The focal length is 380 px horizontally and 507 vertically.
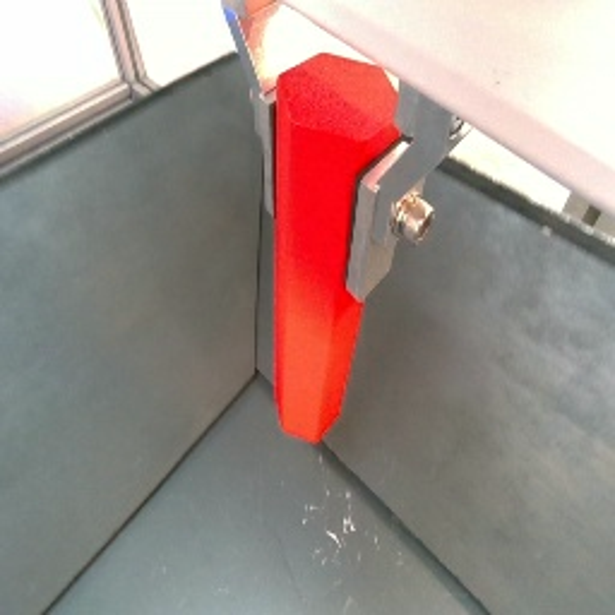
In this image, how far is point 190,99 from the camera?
34.6 centimetres

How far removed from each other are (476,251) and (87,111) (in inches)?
28.91

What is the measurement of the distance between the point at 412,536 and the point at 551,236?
0.201m

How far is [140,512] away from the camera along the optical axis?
1.030 ft

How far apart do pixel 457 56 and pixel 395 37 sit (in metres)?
0.014

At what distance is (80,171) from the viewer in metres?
0.293

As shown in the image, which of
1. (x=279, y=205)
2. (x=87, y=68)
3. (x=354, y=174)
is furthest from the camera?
(x=87, y=68)

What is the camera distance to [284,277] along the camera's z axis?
0.539ft

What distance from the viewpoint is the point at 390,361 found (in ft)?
1.014

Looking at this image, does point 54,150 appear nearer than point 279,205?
No

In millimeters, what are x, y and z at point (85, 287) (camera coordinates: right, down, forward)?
(-168, -14, 292)

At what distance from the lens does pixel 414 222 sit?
0.117m

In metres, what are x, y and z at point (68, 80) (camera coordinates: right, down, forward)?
(-0.456, -0.339, 0.732)

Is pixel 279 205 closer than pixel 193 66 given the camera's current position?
Yes

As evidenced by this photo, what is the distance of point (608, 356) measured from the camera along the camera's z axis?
0.805 feet

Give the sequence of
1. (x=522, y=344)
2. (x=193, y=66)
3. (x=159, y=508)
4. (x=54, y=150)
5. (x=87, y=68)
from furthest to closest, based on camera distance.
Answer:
(x=87, y=68), (x=193, y=66), (x=159, y=508), (x=54, y=150), (x=522, y=344)

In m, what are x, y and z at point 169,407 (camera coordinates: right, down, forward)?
(-0.114, 0.063, 0.326)

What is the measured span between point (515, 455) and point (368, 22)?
263mm

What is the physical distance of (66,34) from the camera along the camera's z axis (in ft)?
2.310

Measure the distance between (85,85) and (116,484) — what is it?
2.300 feet

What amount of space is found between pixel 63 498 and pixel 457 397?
303 mm

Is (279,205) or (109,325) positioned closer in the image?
(279,205)

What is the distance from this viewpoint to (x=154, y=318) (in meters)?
0.321
